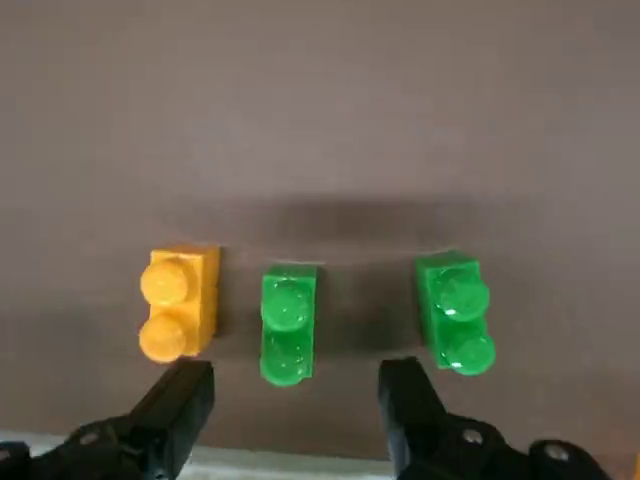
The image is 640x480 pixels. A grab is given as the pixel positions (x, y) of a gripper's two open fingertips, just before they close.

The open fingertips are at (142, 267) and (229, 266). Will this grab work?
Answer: Yes

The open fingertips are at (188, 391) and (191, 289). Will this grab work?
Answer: No

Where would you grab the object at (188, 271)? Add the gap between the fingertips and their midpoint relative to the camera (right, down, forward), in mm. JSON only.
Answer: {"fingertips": [[180, 224], [184, 365]], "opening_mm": 90, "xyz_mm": [-86, 33, 238]}

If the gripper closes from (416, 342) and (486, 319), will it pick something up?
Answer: Yes

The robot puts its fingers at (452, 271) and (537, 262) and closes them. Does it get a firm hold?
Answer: No

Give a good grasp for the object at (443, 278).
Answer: [[408, 314], [491, 304]]

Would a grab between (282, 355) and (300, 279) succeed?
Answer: No

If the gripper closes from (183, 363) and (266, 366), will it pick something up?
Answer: No

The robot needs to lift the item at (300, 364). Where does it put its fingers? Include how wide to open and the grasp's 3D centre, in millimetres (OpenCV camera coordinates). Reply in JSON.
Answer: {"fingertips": [[250, 317], [332, 318]], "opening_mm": 51, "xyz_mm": [-19, 46, 240]}

